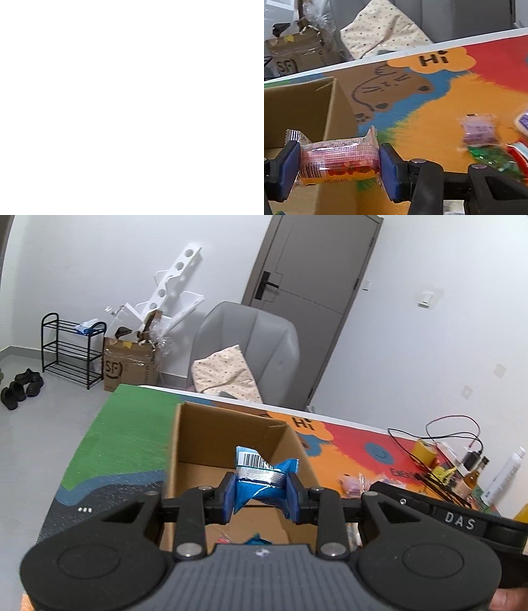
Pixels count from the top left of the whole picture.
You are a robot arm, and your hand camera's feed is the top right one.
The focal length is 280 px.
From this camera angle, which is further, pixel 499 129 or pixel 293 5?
pixel 293 5

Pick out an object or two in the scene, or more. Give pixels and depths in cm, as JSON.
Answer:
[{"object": "colourful table mat", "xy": [427, 126], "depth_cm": 38.4}]

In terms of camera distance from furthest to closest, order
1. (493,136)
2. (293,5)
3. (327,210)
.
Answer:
(293,5)
(493,136)
(327,210)

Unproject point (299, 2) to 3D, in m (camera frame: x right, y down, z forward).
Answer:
(-0.609, -0.680, 1.646)

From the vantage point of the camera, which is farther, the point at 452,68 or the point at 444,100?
the point at 452,68

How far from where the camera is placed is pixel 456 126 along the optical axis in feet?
1.219

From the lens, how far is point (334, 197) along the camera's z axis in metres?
0.223

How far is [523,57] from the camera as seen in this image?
1.540 ft

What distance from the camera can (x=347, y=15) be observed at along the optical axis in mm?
1031

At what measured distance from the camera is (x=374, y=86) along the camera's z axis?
0.484 metres

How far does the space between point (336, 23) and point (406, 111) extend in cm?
73.6

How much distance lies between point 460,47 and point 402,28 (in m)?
0.527

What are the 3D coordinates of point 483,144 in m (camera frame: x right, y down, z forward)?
(0.102, 0.043, 0.314)

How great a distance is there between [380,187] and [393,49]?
0.768 m

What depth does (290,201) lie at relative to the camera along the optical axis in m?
0.307

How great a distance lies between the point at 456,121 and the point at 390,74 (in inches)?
6.93

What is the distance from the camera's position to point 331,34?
1.792 meters

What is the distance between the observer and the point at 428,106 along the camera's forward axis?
414mm
